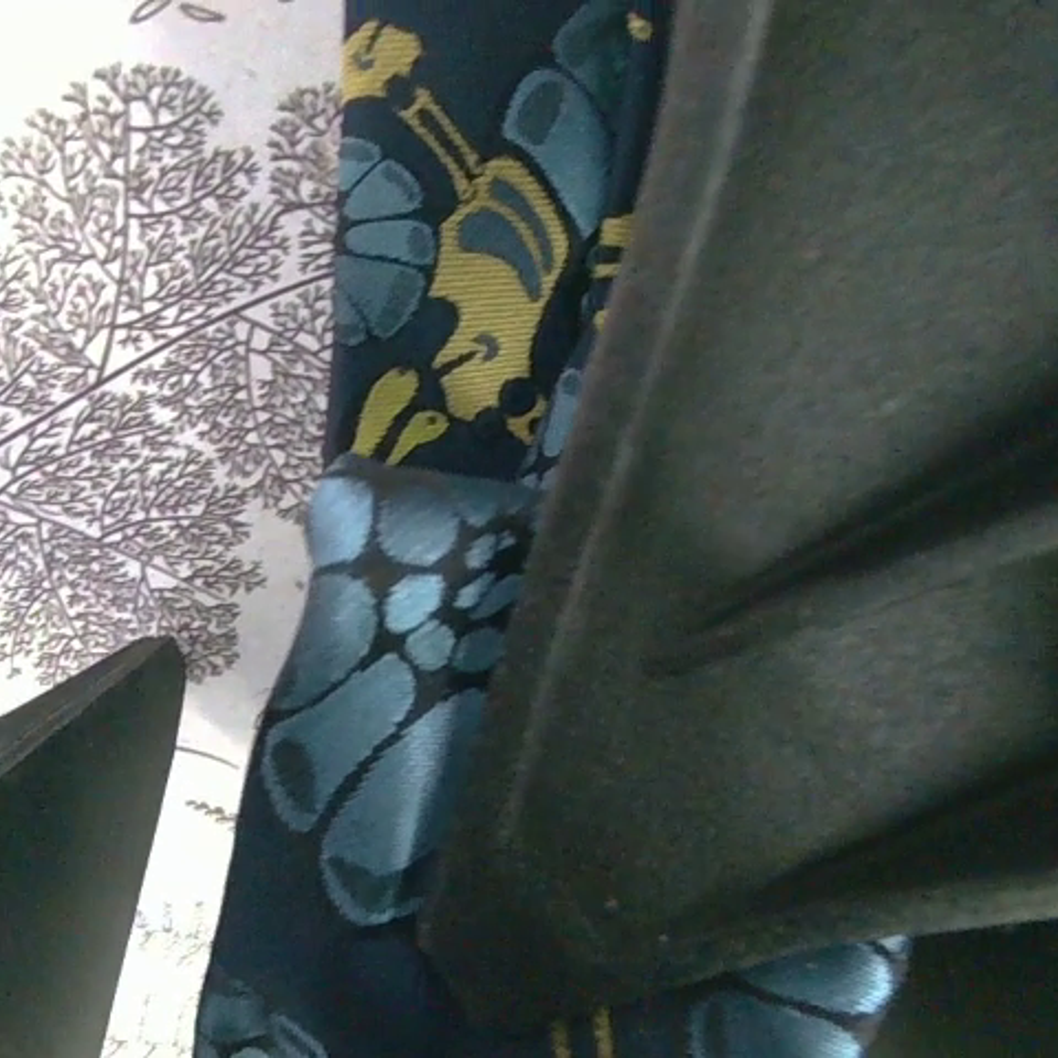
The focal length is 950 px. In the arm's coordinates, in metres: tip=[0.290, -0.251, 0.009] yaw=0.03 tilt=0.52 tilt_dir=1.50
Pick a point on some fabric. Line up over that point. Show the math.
Fabric: at (499, 93)
Going straight down, the gripper lands at: (452, 645)
Gap right in the picture ~ 0.005 m
Gap up in the picture ~ 0.081 m
Picture right, in the arm's axes = (cos(yaw), sin(yaw)) = (cos(0.03), sin(0.03)) = (1.000, 0.030)
Picture up, in the arm's axes = (-sin(yaw), cos(yaw)) = (-0.030, 1.000)
Move = gap right * picture right + gap up * picture up = 0.005 * (1.000, 0.030) + 0.081 * (-0.030, 1.000) = (0.003, 0.081) m
New position = tip + move = (0.290, -0.251) + (0.003, 0.081) = (0.293, -0.170) m
Distance to move = sqrt(0.003**2 + 0.081**2) = 0.081 m
Lined up before the move (within 0.02 m)? 0.081 >= 0.02, so no
